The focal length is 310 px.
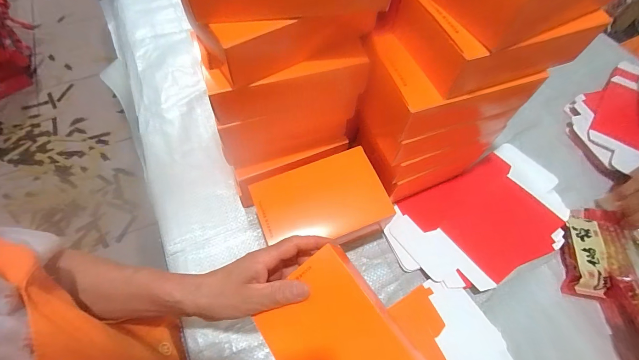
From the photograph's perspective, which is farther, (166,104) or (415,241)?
(166,104)

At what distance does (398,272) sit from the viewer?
1.378 feet

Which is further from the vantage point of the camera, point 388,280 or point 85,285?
point 388,280

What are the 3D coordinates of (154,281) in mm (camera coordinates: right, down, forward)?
(-151, 93, 287)

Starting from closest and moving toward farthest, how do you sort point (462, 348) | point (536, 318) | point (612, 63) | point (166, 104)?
point (462, 348) < point (536, 318) < point (166, 104) < point (612, 63)

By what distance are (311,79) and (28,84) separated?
1.695 meters

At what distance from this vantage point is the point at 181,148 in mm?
488

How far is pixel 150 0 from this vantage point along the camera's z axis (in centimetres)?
65.5

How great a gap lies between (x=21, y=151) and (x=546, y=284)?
1.705 meters

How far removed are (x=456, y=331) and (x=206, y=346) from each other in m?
0.295

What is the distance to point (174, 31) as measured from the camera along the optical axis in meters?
0.615

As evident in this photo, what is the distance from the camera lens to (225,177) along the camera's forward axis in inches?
18.82

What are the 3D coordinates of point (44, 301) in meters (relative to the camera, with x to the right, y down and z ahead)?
(-0.205, 0.091, 0.233)

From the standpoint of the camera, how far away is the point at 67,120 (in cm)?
131.5

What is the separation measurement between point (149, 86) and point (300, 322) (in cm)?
47.3

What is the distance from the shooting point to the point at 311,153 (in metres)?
0.400

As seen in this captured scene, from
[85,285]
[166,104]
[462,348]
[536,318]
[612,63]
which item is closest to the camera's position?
[85,285]

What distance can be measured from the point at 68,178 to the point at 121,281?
1.195 meters

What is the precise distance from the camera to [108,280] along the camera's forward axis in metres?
0.293

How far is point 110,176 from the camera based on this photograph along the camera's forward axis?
1.204m

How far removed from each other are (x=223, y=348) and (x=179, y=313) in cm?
11.3

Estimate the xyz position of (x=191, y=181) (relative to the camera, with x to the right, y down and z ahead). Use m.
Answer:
(-0.191, 0.002, 0.469)

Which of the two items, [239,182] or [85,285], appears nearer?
[85,285]
